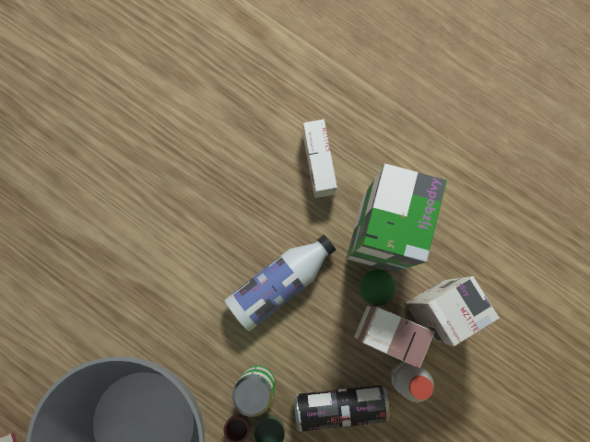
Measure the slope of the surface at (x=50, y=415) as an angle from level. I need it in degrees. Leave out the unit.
82
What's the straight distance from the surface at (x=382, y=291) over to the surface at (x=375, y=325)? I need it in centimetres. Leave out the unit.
10
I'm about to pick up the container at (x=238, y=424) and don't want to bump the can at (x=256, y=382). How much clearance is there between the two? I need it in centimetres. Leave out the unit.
2
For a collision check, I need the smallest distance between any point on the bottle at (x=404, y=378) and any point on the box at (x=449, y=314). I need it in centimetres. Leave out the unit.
4
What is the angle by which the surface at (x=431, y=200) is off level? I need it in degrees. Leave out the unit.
0
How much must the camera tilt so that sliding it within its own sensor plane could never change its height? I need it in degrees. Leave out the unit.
7
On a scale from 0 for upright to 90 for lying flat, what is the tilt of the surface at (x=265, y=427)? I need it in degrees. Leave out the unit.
90
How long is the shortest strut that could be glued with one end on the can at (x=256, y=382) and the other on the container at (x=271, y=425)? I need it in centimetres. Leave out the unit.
2
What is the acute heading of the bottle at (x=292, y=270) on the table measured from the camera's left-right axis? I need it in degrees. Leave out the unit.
38
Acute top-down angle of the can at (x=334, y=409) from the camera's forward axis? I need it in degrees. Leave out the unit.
84
